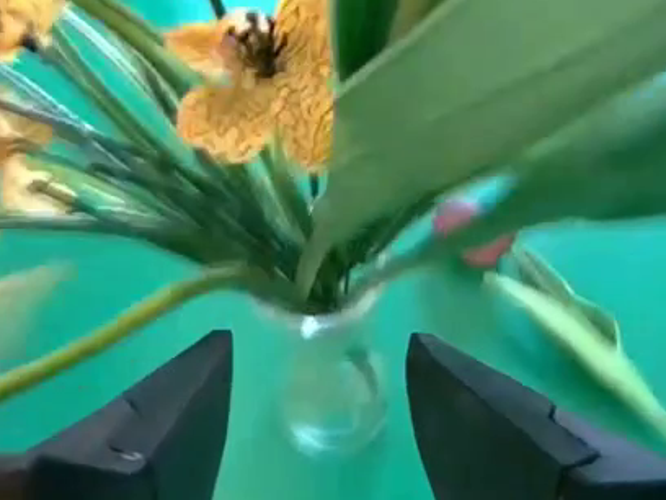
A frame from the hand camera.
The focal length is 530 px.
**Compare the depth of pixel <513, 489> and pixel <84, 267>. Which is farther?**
Probably pixel <84, 267>.

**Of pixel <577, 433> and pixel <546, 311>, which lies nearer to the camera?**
Pixel <577, 433> is nearer.

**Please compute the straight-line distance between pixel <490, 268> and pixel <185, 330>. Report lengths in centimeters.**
18.1 cm

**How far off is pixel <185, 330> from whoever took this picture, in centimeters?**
Around 30.5 cm.

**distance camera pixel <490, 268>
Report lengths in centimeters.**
Approximately 31.7 cm.

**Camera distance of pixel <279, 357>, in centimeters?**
Looks like 29.6 cm.

